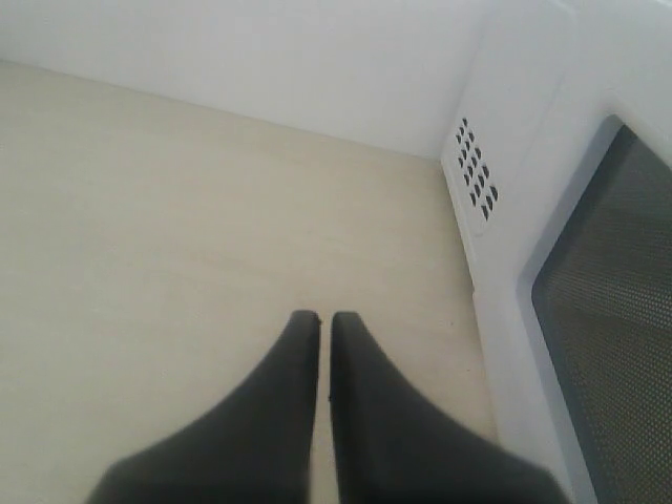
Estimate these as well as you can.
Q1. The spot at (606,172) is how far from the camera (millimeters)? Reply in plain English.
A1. The z-distance from the camera to the spot at (606,172) is 300 mm.

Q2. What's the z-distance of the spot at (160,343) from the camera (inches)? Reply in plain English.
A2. From the lens, the spot at (160,343) is about 13.3 in away.

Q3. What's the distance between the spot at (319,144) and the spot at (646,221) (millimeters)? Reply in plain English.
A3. The distance from the spot at (319,144) to the spot at (646,221) is 428 mm.

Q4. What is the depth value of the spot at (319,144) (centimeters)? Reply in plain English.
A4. The spot at (319,144) sits 63.9 cm from the camera.

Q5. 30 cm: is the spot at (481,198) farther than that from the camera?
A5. yep

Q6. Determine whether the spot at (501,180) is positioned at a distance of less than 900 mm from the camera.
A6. yep

